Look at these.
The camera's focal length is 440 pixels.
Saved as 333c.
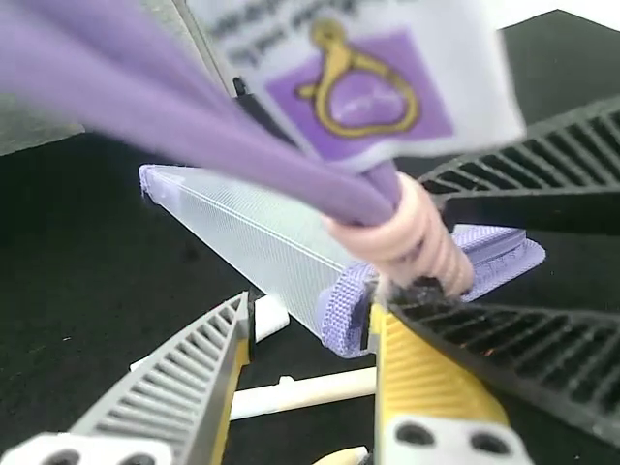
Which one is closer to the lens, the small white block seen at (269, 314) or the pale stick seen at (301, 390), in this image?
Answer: The pale stick.
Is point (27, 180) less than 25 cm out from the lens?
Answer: No.
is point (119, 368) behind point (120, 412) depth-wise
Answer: Yes.
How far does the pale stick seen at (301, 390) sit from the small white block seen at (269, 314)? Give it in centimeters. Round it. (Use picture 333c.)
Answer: 5 cm.
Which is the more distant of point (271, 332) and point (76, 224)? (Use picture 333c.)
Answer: Point (76, 224).
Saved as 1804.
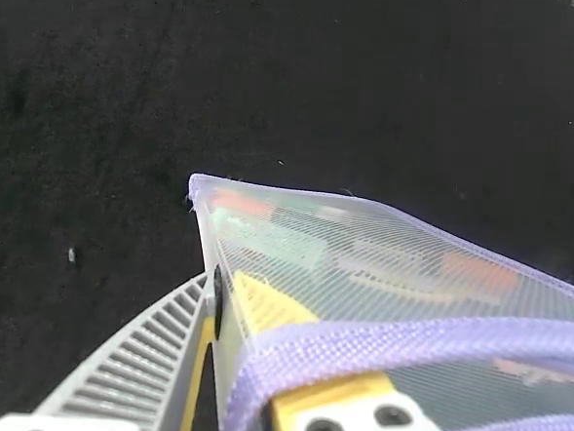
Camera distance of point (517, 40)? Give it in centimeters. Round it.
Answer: 35 cm.
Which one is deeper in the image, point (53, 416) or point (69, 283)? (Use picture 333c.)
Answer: Point (69, 283).
